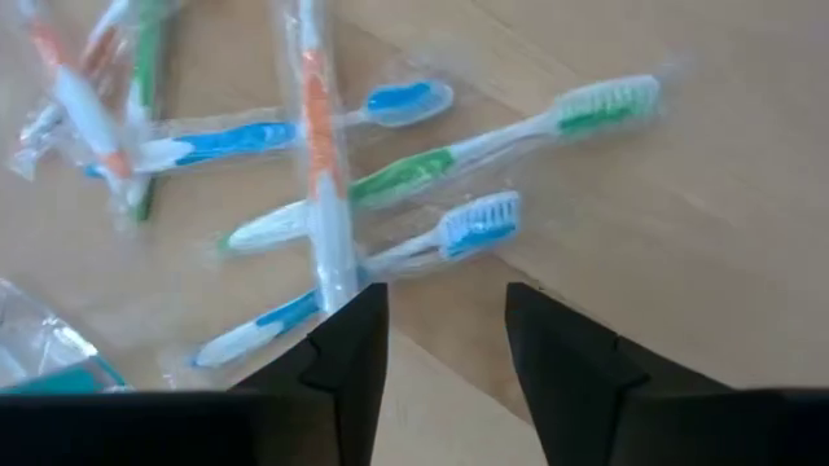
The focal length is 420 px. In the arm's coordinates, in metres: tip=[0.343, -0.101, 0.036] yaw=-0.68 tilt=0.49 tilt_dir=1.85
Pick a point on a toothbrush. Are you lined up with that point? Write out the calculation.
Toothbrush: at (479, 224)
Going straight down, the gripper lands at: (493, 270)
Error right in the image ≈ -0.003 m
Error up in the image ≈ 0.017 m
Image right, in the arm's axes = (cos(yaw), sin(yaw)) = (cos(-0.68), sin(-0.68)) = (0.778, -0.629)
Image up, in the arm's axes = (-sin(yaw), cos(yaw)) = (0.629, 0.778)
Move = error right × image right + error up × image up = -0.003 × (0.778, -0.629) + 0.017 × (0.629, 0.778) = (0.008, 0.015) m
New position = tip + move = (0.343, -0.101) + (0.008, 0.015) = (0.351, -0.086) m
Distance to move = √(0.008² + 0.015²) = 0.017 m
Lined up (within 0.02 m)? 0.017 < 0.02, so yes
